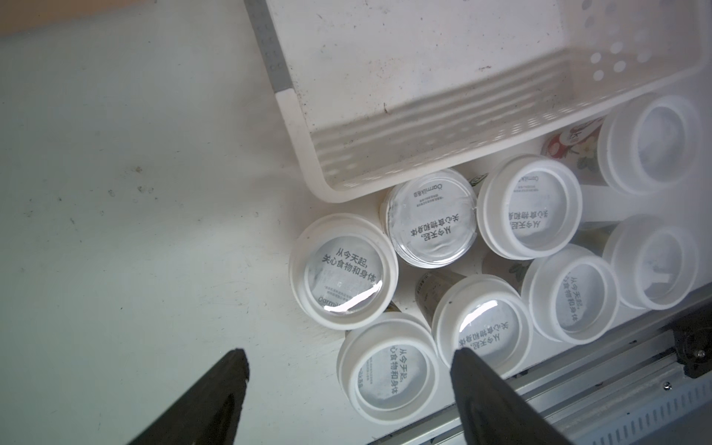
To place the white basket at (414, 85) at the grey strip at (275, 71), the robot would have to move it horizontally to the left in the image.
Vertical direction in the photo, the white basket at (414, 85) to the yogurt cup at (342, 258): down.
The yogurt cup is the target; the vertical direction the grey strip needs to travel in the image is down.
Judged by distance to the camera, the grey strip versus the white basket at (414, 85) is closer.
